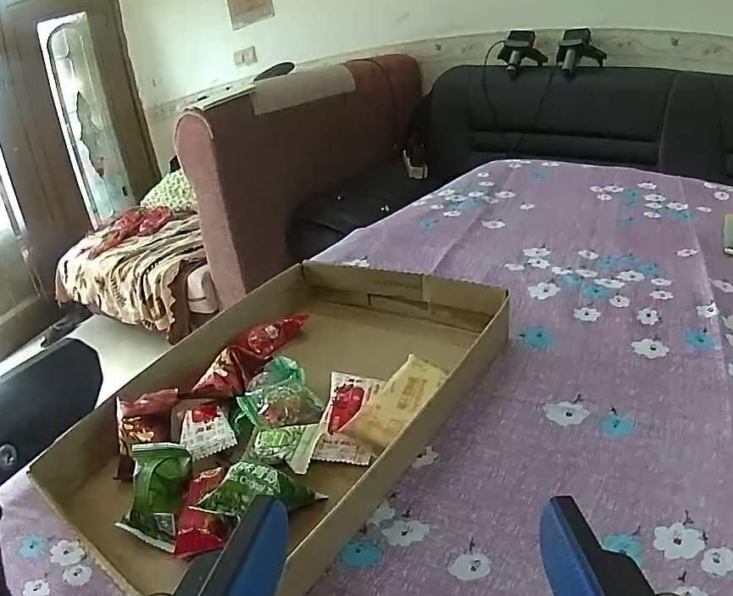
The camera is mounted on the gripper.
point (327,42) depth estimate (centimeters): 211
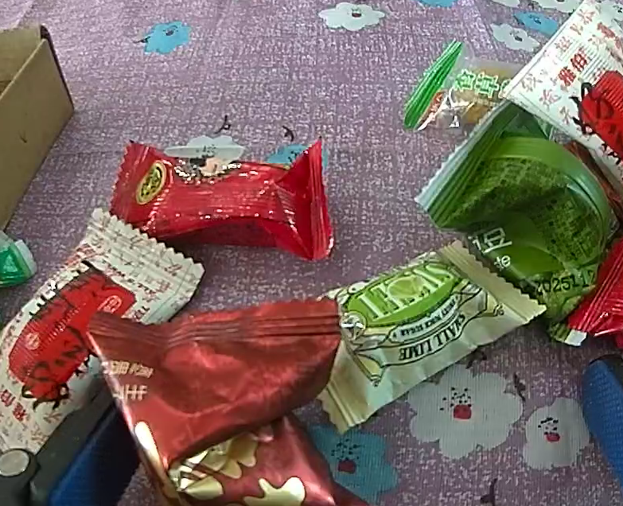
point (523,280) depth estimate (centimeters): 11
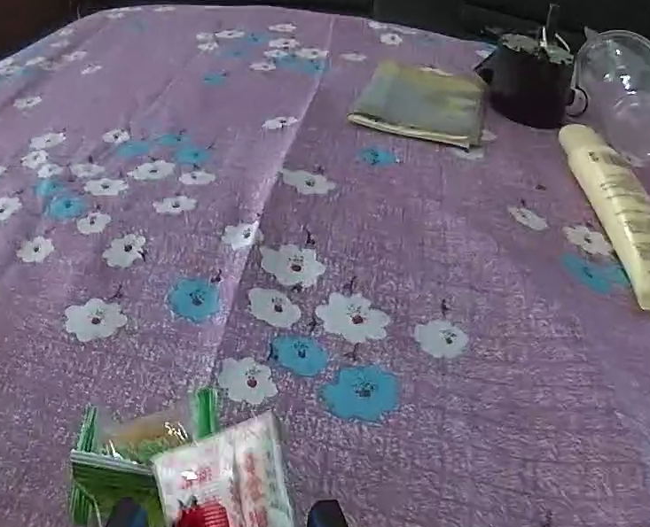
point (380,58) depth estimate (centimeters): 43
